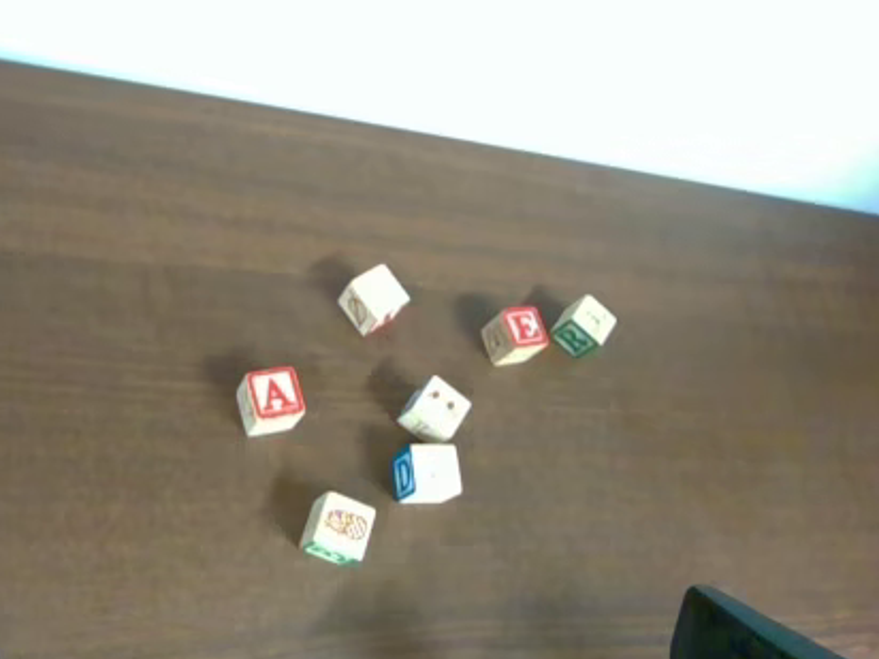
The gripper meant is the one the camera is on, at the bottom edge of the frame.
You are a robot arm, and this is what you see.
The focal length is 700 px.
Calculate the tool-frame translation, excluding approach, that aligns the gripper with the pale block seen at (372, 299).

Right 2.2 centimeters and down 7.7 centimeters

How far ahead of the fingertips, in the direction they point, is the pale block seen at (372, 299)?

36.4 centimeters

